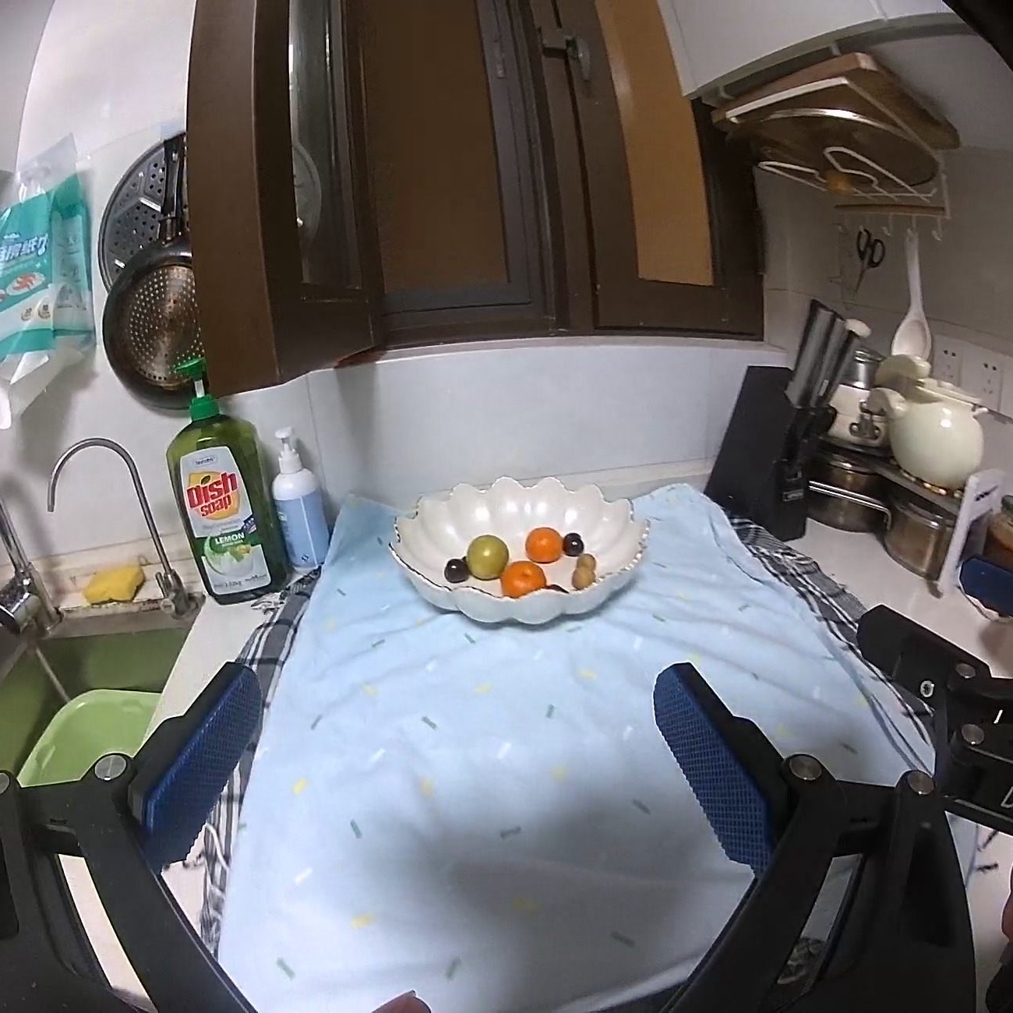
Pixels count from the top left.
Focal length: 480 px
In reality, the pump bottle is 6cm wide.
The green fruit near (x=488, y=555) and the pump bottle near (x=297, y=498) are 24cm apart.
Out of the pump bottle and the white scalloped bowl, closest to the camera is the pump bottle.
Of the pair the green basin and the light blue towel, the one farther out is the green basin.
